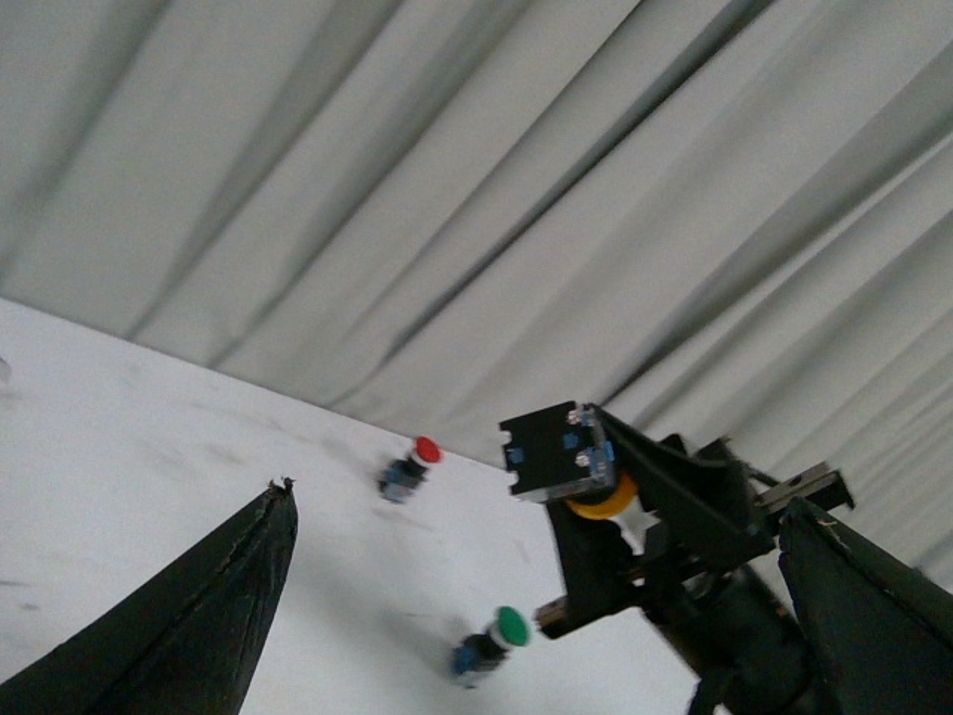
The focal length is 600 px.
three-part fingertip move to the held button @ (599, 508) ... Right 1.9 inches, then down 5.2 inches, then forward 5.3 inches.
